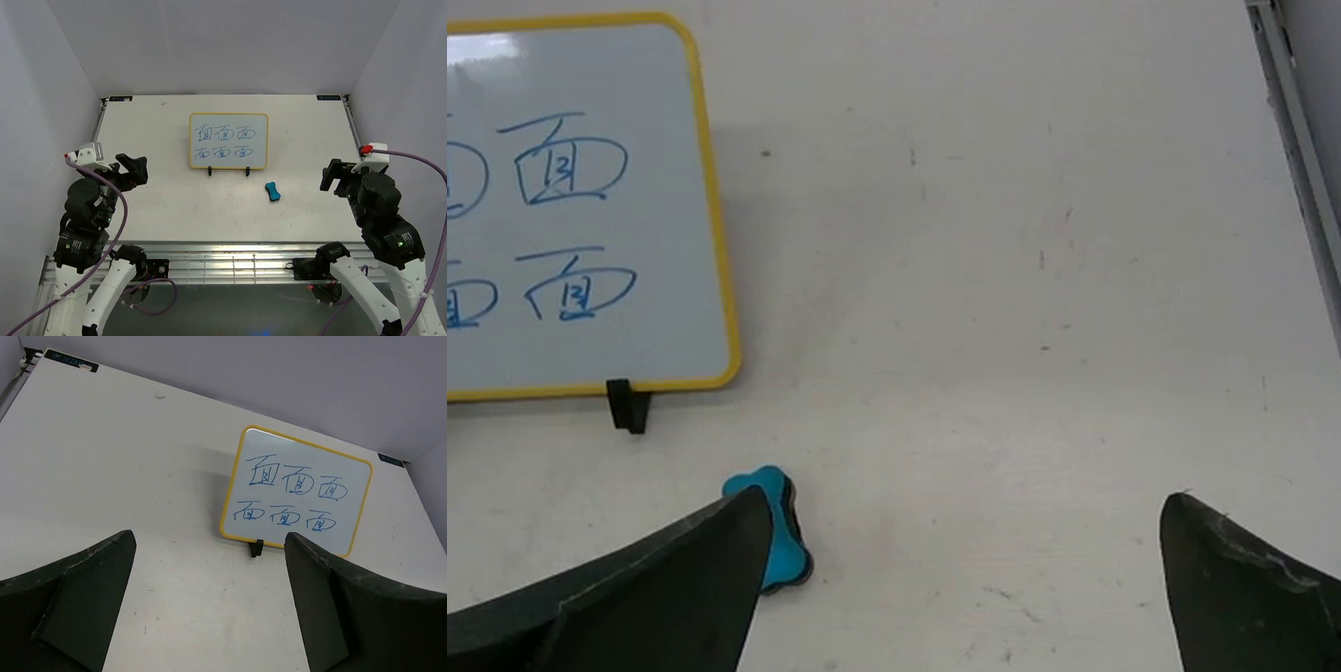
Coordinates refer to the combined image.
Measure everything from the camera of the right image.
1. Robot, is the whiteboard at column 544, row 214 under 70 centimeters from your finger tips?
yes
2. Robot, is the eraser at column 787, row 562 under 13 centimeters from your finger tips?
no
